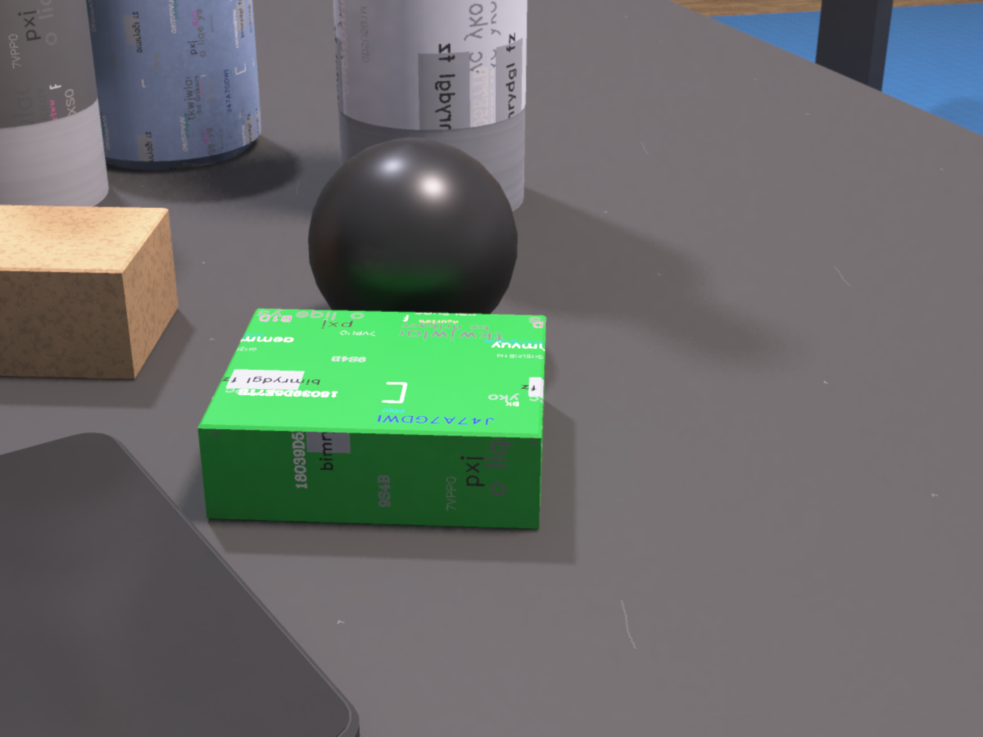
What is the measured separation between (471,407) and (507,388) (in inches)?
0.56

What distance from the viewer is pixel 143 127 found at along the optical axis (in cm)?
60.5

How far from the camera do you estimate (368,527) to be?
0.361 metres

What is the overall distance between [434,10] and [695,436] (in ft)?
0.675

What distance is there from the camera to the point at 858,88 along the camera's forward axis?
74.8 cm

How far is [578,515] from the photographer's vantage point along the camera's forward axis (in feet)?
1.204

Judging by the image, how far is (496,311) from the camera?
0.484m

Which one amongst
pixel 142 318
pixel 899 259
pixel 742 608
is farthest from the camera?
pixel 899 259

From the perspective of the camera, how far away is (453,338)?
39.8 centimetres

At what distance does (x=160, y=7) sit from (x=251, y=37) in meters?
0.052

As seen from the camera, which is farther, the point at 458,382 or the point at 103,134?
the point at 103,134

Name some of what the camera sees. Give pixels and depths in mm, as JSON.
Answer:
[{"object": "box", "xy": [379, 420], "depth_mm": 354}]

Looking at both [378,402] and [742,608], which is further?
[378,402]

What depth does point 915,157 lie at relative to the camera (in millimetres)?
640

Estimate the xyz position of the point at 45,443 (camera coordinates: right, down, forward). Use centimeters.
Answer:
(-12.2, 2.0, 38.3)

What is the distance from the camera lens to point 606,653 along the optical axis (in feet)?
1.034

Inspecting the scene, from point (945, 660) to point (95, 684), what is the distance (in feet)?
0.606

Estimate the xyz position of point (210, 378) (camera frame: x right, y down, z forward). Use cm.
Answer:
(-8.7, 0.3, 43.7)
